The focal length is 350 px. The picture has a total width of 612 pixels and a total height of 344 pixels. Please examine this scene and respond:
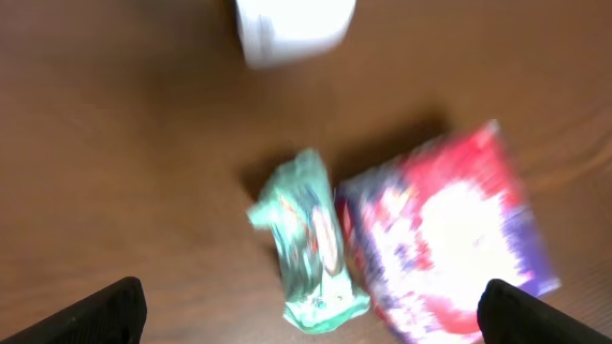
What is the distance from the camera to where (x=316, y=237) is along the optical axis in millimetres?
218

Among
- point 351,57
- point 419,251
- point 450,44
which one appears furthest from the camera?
point 450,44

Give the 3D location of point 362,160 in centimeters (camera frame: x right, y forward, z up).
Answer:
(4.5, 28.1, 0.9)

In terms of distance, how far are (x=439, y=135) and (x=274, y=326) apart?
8.06 inches

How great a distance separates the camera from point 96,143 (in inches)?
9.45

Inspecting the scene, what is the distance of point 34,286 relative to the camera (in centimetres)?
22.3

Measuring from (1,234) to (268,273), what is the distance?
0.174 metres

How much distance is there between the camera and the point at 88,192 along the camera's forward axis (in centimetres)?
23.5

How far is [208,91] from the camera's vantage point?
260mm

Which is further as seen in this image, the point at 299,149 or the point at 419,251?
the point at 299,149

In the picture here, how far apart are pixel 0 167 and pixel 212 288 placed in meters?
0.158

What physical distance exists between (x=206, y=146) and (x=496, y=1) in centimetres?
30.1

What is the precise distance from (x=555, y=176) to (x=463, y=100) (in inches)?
4.59

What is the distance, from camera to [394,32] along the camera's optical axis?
0.300 meters

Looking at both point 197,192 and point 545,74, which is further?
point 545,74

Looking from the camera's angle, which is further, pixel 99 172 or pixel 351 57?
pixel 351 57

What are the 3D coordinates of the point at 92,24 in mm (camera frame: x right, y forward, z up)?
(-151, 248, 105)

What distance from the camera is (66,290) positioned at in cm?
22.6

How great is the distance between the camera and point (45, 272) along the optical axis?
22.5cm

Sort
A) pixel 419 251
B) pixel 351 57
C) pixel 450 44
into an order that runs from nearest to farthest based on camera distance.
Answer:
pixel 419 251 → pixel 351 57 → pixel 450 44

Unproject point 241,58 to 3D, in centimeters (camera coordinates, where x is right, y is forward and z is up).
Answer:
(-5.0, 26.8, 8.7)

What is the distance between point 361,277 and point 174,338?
140 millimetres

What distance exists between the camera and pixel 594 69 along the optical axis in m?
0.347
